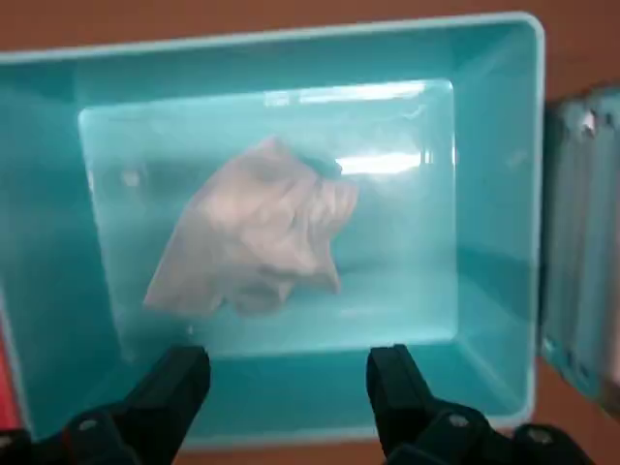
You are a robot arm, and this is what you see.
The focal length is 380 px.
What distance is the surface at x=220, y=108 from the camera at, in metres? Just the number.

0.290

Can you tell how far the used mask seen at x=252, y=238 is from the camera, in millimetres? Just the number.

302

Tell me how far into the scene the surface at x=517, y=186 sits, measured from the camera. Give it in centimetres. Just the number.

22.2

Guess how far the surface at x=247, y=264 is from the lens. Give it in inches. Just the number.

12.0

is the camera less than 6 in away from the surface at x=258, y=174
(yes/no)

no

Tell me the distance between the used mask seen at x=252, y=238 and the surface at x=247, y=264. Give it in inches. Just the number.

0.9

